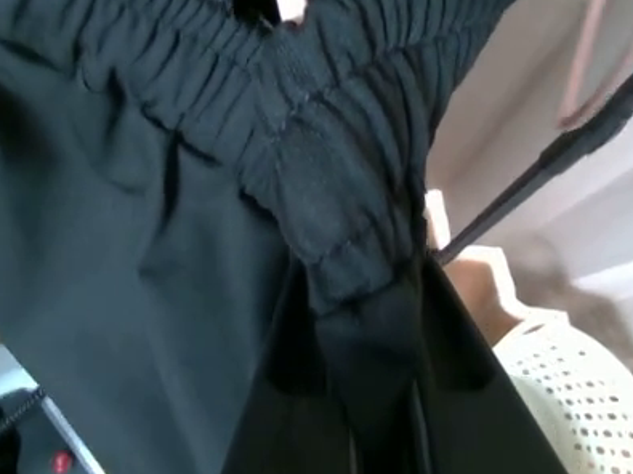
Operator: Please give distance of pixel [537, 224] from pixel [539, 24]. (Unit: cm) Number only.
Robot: 46.8
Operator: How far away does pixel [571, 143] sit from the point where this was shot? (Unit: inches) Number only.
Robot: 16.8
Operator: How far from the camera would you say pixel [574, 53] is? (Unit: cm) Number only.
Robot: 71.7
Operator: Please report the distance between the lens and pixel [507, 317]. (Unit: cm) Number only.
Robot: 124.3
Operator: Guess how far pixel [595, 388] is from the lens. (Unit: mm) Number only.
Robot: 993
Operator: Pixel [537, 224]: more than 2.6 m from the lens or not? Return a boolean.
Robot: false
